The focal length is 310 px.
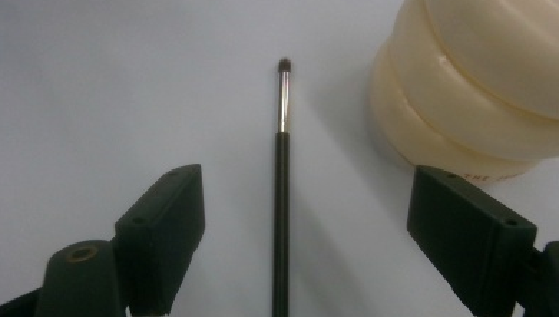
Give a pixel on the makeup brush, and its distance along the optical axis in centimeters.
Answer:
(281, 198), 16.1 centimeters

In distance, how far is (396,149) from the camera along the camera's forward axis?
0.17 m

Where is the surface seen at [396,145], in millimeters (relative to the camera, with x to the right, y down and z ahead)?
(63, -7, 167)

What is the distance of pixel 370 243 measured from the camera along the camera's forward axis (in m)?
0.16

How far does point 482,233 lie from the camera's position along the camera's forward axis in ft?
0.23

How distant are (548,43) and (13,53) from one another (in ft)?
0.84

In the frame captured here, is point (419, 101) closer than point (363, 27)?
Yes

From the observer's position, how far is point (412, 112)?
0.15 meters

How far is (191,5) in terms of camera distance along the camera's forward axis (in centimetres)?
20.8

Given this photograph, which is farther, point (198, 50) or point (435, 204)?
point (198, 50)

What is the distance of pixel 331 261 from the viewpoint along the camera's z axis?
155 mm

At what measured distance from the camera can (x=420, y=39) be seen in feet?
0.42

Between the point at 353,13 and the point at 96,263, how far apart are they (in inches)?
8.52

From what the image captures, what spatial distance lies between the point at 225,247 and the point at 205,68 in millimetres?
108

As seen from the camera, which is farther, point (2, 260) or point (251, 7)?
point (251, 7)

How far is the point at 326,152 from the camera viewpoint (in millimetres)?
176

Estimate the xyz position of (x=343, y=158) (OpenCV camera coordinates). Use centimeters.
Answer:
(3.6, 0.0, 17.6)

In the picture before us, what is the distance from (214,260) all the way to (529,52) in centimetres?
14.7
